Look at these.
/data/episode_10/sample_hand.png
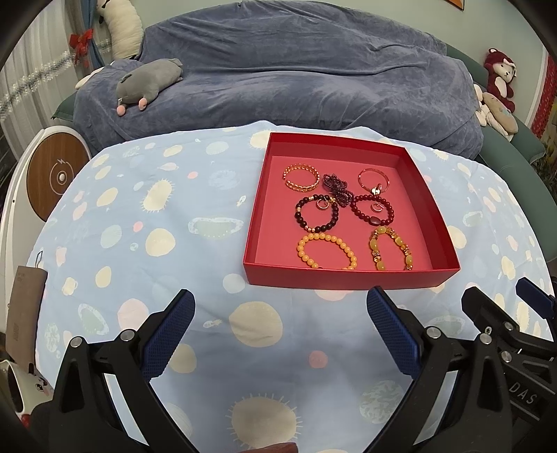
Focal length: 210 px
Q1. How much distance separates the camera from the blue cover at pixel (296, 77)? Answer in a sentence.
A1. From where the picture was taken, the blue cover at pixel (296, 77) is about 82.5 cm away.

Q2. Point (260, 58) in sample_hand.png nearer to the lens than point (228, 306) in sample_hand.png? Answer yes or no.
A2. no

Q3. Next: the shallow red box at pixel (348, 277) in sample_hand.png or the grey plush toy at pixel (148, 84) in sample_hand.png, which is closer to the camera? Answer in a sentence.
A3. Weighing the shallow red box at pixel (348, 277) in sample_hand.png against the grey plush toy at pixel (148, 84) in sample_hand.png for camera distance, the nearer is the shallow red box.

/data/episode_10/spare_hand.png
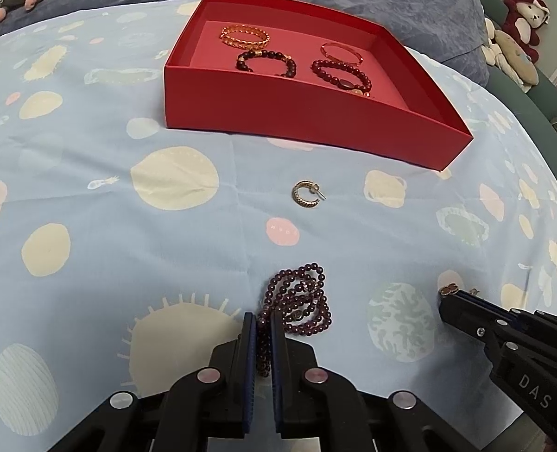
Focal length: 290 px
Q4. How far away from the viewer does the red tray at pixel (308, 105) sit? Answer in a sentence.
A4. The distance from the camera to the red tray at pixel (308, 105) is 17.2 cm.

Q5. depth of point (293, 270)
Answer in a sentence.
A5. Measured from the camera, point (293, 270) is 14.6 cm away.

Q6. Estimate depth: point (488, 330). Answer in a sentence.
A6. The distance from the camera to point (488, 330) comes out to 11.4 cm.

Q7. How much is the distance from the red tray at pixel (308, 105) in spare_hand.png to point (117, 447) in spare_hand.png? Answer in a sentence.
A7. The distance from the red tray at pixel (308, 105) in spare_hand.png to point (117, 447) in spare_hand.png is 19.1 cm.

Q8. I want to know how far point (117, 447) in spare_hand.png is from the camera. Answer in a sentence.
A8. The distance between the lens and point (117, 447) in spare_hand.png is 4.2 cm.

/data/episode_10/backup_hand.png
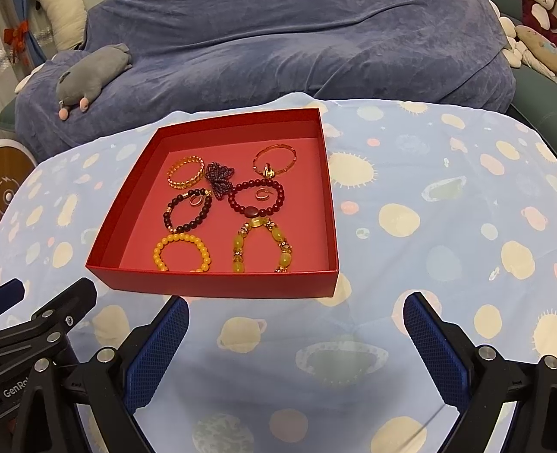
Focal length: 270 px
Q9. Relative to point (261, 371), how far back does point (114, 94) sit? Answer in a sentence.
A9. In this image, point (114, 94) is behind point (261, 371) by roughly 61.8 cm.

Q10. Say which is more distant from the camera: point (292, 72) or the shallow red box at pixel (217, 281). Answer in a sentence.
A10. Ranking point (292, 72) and the shallow red box at pixel (217, 281) by depth, the farther comes out as point (292, 72).

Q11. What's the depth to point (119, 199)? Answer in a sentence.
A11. The camera is separated from point (119, 199) by 27.6 cm.

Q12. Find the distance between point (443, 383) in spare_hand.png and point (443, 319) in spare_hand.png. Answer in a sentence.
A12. Point (443, 383) in spare_hand.png and point (443, 319) in spare_hand.png sit about 4.2 cm from each other.

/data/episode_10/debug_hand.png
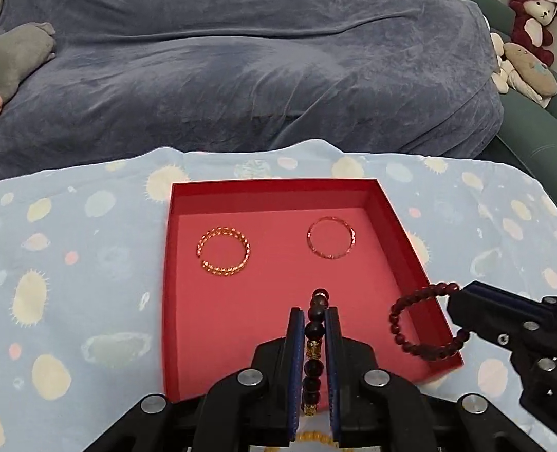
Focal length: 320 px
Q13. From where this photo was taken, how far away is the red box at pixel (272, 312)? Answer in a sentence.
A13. The red box at pixel (272, 312) lies at roughly 29.5 cm from the camera.

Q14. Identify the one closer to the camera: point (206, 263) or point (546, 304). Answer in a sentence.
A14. Comparing how far point (206, 263) and point (546, 304) are from the camera, the nearer is point (546, 304).

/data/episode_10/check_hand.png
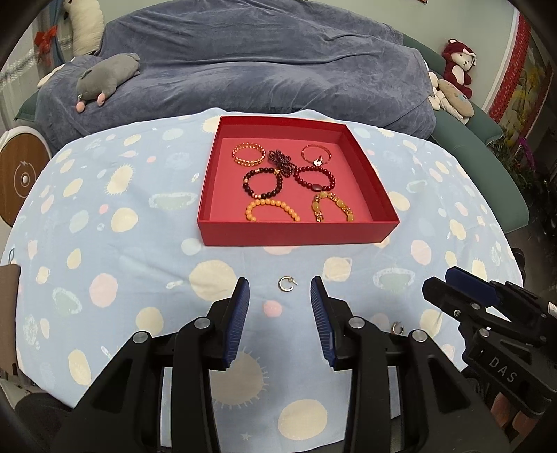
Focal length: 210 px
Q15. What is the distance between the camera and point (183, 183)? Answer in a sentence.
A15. The distance from the camera to point (183, 183) comes out to 30.2 cm.

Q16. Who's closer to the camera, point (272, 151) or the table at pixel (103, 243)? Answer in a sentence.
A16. Of point (272, 151) and the table at pixel (103, 243), the lower depth value goes to the table at pixel (103, 243).

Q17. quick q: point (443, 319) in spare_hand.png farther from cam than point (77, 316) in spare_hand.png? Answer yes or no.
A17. yes

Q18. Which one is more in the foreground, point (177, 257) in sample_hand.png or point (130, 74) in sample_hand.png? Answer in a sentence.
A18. Of point (177, 257) in sample_hand.png and point (130, 74) in sample_hand.png, the shallower in depth is point (177, 257) in sample_hand.png.

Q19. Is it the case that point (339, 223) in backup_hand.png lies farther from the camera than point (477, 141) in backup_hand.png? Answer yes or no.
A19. no

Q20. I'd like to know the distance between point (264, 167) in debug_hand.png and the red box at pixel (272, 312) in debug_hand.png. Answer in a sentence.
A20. The estimated distance from the red box at pixel (272, 312) in debug_hand.png to point (264, 167) in debug_hand.png is 21.8 cm.

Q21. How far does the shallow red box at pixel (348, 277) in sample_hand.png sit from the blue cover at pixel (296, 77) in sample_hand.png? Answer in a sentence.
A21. Going straight from the blue cover at pixel (296, 77) in sample_hand.png to the shallow red box at pixel (348, 277) in sample_hand.png covers 97.8 cm.

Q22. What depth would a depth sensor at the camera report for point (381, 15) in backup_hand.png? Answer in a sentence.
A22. The range from the camera to point (381, 15) in backup_hand.png is 83.7 cm.

